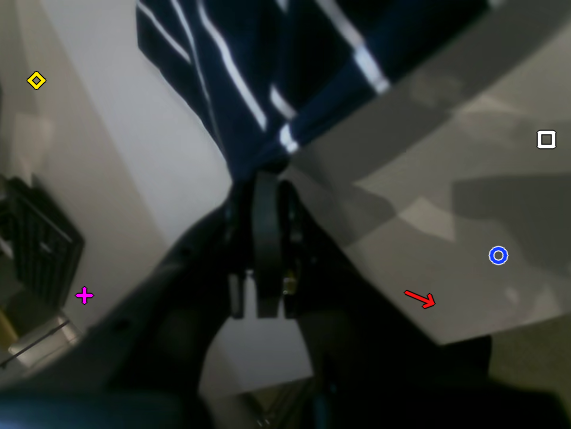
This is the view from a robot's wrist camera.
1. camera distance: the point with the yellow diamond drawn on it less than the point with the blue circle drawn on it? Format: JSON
{"value": false}
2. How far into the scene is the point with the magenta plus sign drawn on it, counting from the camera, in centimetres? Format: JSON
{"value_cm": 61.7}
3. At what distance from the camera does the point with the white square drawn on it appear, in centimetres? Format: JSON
{"value_cm": 11.0}
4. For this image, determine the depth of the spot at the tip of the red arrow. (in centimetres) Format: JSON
{"value_cm": 16.7}
